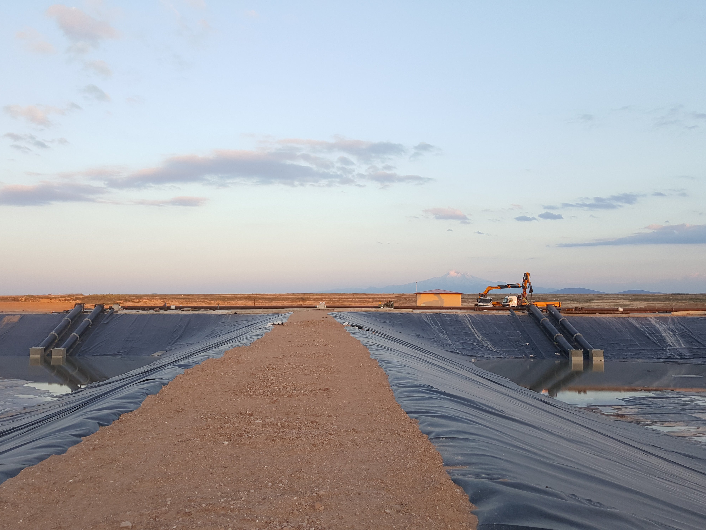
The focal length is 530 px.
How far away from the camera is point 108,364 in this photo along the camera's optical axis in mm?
23332

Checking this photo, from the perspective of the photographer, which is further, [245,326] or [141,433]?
[245,326]

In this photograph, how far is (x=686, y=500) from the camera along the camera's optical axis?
6.27m

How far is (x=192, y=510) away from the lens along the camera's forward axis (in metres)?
4.20

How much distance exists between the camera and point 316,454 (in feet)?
19.0

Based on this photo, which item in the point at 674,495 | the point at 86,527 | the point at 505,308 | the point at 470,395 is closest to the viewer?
the point at 86,527

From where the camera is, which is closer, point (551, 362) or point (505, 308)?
point (551, 362)

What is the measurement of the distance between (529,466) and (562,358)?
22629 millimetres

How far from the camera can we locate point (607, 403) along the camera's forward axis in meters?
17.2

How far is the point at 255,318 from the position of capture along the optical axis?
27570 mm

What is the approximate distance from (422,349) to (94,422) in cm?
1400

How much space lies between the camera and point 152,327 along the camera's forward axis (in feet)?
91.4

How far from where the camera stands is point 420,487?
481 centimetres

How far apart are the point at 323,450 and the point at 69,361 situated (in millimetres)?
22757

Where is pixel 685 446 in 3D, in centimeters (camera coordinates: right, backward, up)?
(706, -1170, -387)

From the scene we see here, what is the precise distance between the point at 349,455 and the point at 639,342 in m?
27.2

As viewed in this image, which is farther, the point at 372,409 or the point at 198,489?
the point at 372,409

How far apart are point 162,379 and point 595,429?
28.7 ft

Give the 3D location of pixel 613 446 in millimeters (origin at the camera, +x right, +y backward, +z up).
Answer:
(4498, -9438, -3139)

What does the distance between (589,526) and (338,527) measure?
1893 mm

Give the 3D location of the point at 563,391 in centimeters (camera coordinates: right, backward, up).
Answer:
(743, -1920, -450)

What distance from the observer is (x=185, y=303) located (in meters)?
62.8

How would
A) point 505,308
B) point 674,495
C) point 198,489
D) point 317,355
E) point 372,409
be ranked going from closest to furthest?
point 198,489, point 674,495, point 372,409, point 317,355, point 505,308
